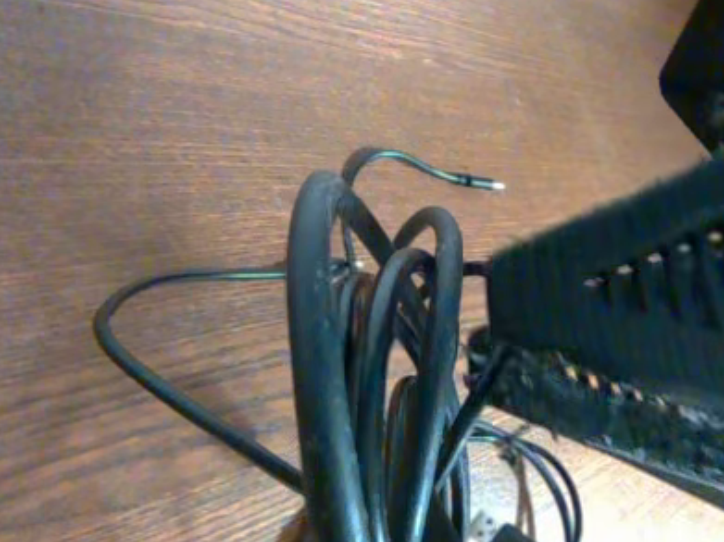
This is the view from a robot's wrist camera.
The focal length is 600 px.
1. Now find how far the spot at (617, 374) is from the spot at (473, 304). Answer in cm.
20.3
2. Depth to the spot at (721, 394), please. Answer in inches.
3.1
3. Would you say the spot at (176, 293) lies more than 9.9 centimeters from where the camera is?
yes
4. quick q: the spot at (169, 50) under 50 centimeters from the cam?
yes
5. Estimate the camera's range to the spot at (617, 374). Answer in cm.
8.5
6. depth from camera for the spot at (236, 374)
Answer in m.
0.203
